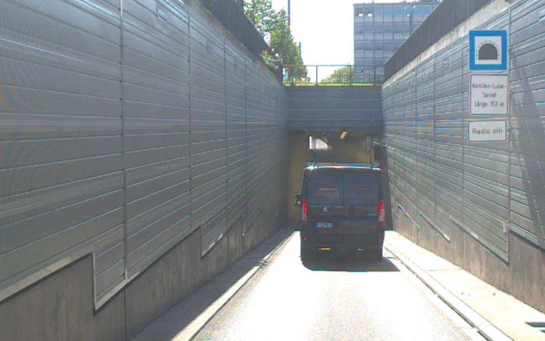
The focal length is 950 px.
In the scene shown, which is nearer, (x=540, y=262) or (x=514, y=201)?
(x=540, y=262)

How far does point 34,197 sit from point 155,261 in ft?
16.0

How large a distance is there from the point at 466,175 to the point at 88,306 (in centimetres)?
1239

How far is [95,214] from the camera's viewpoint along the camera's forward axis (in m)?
8.30

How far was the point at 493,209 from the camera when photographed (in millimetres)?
15934

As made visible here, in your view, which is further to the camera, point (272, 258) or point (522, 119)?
point (272, 258)

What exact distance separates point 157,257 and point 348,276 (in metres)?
7.22

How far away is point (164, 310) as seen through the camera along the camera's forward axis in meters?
11.9

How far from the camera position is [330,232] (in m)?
21.9

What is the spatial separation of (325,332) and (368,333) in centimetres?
50

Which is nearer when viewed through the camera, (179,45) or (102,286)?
(102,286)

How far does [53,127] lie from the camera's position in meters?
7.15

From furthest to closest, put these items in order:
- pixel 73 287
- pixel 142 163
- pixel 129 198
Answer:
pixel 142 163
pixel 129 198
pixel 73 287

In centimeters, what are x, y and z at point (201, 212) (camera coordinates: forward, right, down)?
(1548, -114, 64)

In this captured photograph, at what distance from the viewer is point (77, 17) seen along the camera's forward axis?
7.87 metres

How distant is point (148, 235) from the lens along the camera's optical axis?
1089cm

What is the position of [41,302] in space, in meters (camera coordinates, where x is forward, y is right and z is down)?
(6.91, -1.64, 0.90)

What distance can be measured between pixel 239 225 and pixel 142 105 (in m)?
11.6

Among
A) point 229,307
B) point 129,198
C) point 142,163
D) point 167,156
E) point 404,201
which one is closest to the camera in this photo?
point 129,198

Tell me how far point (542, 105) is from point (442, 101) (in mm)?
10571

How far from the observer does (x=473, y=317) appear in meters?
11.9

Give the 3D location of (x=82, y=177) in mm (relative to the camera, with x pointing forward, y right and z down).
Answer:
(7923, -1543, 56)

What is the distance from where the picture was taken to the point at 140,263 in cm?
1040
